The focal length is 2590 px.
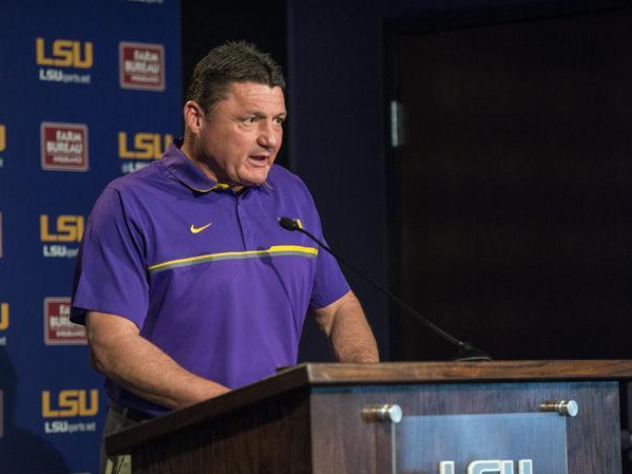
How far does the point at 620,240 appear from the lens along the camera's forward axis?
9.36 m

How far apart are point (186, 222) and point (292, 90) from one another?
5110mm

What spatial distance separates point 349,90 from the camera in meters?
10.4

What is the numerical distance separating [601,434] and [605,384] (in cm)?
9

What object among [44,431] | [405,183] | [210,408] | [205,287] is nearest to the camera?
[210,408]

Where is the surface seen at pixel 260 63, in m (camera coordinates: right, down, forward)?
(-0.12, -0.37, 5.46)

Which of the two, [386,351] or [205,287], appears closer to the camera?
[205,287]

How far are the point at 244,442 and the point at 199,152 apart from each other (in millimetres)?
1777

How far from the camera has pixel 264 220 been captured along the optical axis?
216 inches

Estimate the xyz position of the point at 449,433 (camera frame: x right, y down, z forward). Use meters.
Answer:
(0.20, 0.30, 3.95)

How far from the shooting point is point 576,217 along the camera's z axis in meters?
9.54

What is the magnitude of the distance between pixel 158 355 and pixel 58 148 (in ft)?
14.1

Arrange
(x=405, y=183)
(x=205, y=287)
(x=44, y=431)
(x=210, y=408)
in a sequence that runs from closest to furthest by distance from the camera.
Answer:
(x=210, y=408)
(x=205, y=287)
(x=44, y=431)
(x=405, y=183)

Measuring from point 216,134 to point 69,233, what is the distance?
3.55 meters

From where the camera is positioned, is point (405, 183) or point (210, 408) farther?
point (405, 183)

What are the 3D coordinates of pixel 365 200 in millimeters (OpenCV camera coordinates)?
(198, -147, 10312)

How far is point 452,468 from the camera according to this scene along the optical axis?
3927 mm

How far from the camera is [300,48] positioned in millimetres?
10359

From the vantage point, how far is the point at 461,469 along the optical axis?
3949 millimetres

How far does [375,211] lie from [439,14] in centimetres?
85

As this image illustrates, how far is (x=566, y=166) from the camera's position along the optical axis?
961cm

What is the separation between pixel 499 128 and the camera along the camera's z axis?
9.86 m

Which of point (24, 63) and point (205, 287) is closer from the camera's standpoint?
point (205, 287)
